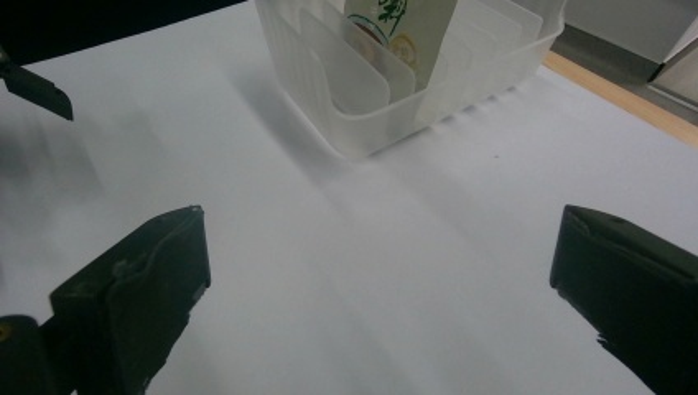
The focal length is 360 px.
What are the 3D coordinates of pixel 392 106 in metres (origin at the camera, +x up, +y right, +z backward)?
(0.060, 0.029, -0.236)

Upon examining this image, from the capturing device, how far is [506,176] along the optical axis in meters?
0.26

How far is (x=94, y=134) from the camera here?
297mm

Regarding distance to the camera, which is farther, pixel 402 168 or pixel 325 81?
pixel 402 168

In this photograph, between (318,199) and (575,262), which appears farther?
(318,199)

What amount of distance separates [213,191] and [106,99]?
0.16m

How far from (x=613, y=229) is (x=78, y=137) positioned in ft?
1.19

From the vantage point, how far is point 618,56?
132.3 centimetres

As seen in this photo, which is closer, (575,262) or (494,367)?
(575,262)

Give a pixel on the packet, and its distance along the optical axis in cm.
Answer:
(402, 28), 24.4 cm

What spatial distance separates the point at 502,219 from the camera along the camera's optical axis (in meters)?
0.24

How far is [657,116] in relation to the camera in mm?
325

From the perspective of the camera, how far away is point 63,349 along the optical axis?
5.5 cm

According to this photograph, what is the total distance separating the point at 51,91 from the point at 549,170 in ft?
1.14

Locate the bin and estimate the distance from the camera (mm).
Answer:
(461,81), 262 mm

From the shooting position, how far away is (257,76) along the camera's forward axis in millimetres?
340

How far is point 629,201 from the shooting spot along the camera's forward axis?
248mm

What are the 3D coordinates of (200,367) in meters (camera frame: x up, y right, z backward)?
(-0.092, -0.080, -0.191)

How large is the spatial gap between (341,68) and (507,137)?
14.3cm
